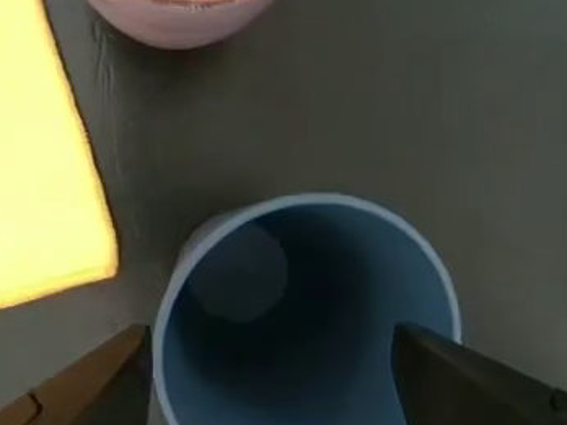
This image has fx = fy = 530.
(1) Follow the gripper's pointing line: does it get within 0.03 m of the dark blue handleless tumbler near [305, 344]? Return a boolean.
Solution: false
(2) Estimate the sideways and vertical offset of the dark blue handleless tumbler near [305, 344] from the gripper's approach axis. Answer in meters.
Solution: Shift 0.022 m right and 0.054 m down.
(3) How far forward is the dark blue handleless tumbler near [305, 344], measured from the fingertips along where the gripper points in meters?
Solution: 0.100 m in the pointing direction.
